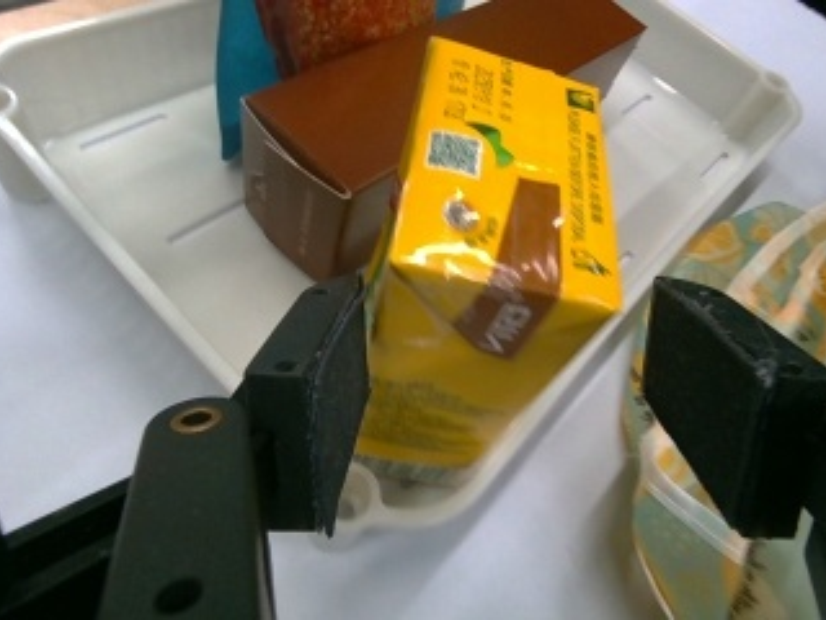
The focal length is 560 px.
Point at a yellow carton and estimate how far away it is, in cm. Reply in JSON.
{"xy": [494, 282], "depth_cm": 9.0}
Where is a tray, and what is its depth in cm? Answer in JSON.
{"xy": [83, 102], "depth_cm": 20.9}
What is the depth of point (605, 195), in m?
0.107
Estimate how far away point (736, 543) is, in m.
0.146
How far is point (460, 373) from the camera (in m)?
0.110
